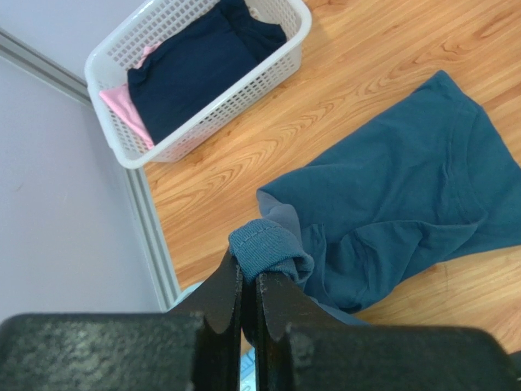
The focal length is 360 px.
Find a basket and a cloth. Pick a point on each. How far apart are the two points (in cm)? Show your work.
Basket: pixel (163, 17), depth: about 61.3 cm
Cloth: pixel (207, 56), depth: about 60.0 cm
Gap across the image: about 10.8 cm
Depth gap = 61.3 - 60.0 = 1.3 cm
Straight-line distance = sqrt(gap across the image^2 + depth gap^2) = sqrt(10.8^2 + 1.3^2) = 10.9 cm
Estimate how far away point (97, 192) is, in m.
0.63
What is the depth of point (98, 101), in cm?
58.6
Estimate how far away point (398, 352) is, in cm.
3.1
